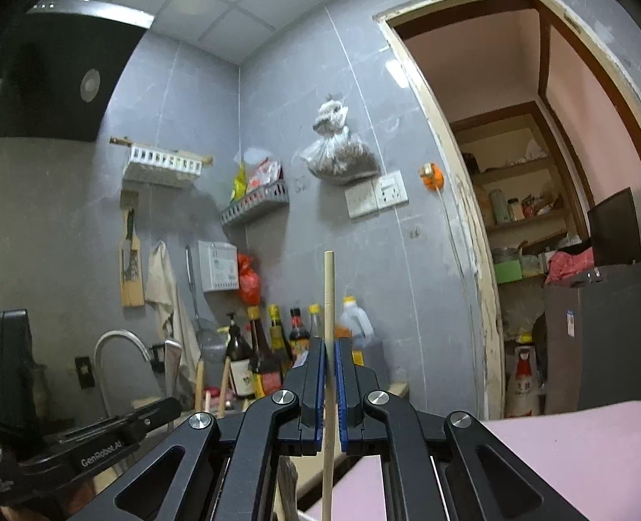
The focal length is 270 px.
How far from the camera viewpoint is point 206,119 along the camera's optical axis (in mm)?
942

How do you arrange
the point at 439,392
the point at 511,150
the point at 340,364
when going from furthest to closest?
the point at 511,150, the point at 439,392, the point at 340,364

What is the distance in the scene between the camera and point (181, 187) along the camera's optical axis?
79.9 centimetres

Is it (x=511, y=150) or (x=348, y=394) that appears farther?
(x=511, y=150)

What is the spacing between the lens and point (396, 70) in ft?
2.15

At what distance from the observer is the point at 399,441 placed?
5.7 cm

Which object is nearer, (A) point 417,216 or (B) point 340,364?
(B) point 340,364

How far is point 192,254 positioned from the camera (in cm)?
80.3

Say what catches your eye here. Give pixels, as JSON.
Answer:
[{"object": "single upright wooden chopstick", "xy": [328, 291]}]

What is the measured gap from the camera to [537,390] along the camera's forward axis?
1004 millimetres

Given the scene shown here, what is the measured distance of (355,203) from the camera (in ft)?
2.37

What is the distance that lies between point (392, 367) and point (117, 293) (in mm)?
778

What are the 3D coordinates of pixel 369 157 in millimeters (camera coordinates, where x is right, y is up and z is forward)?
(130, 274, 665)

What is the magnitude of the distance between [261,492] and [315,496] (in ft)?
1.10

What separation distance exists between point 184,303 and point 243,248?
32.8 cm

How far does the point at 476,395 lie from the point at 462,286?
0.923 feet

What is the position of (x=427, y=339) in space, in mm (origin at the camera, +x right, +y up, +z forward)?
(263, -193, 600)

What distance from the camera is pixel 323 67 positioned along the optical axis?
2.683 feet
